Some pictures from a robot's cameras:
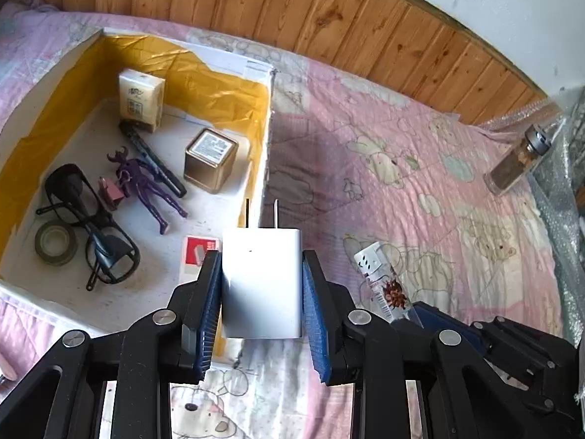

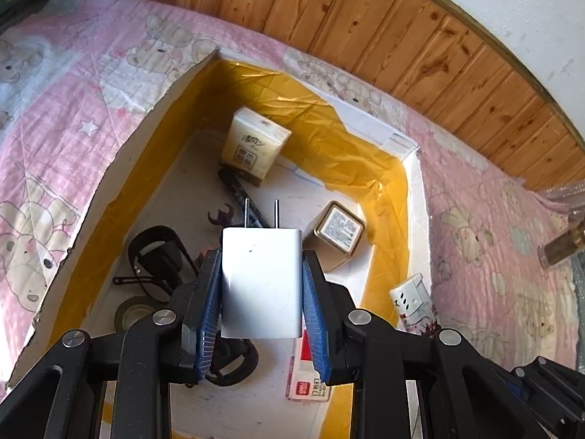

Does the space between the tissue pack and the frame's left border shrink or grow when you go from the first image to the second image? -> Grow
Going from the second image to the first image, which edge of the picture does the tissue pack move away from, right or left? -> Right
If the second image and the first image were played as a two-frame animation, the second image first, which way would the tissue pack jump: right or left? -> Left
